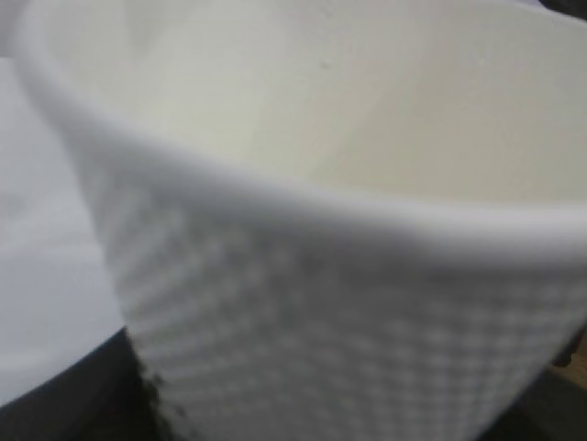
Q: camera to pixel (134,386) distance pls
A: 7.9 cm.
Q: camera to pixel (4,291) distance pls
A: 23.0 cm.
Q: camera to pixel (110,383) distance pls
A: 7.6 cm.
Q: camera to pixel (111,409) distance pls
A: 7.1 cm.
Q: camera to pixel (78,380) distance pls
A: 7.7 cm.
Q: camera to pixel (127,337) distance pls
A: 9.3 cm.
